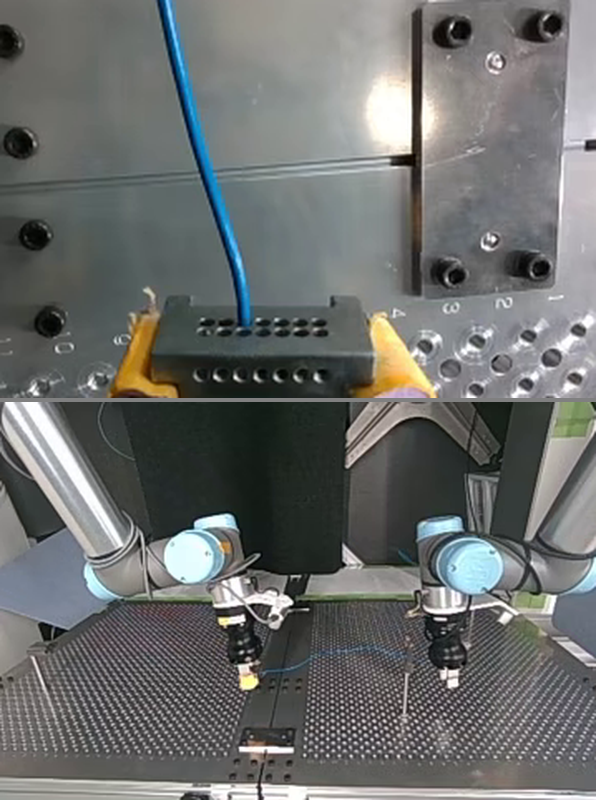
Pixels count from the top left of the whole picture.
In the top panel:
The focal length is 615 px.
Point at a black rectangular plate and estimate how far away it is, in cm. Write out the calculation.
Location: (486, 144)
Edges: (412, 145), (562, 148)
Span in pixels = sqrt((562 - 412)**2 + (148 - 145)**2) = 150 px
Physical span ~ 5.1 cm
Distance from the camera = focal length * physical span / span in pixels = 615 * 5.1 / 150 = 20.9 cm
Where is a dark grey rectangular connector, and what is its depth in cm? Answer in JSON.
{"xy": [263, 343], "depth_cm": 11.2}
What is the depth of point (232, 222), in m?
0.211
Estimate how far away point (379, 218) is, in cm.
21.6
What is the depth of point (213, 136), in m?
0.203
